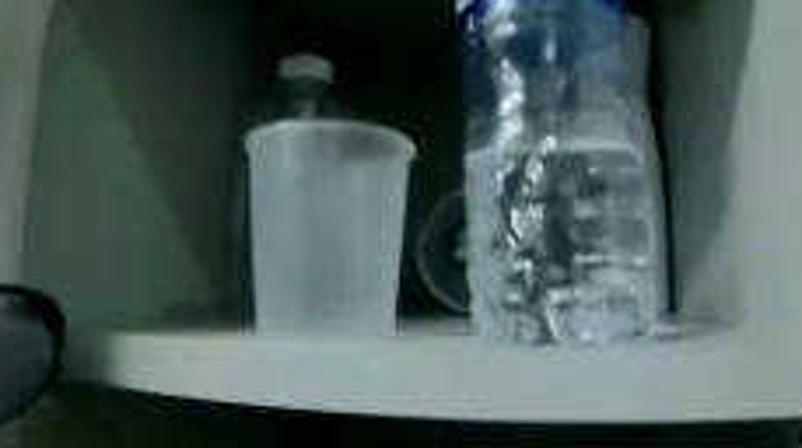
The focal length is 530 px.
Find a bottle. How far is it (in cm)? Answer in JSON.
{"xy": [558, 187], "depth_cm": 16.5}
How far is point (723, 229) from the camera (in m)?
0.225
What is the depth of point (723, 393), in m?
0.134
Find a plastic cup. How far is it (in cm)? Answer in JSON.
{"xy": [323, 180], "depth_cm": 17.9}
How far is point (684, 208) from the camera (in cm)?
28.9
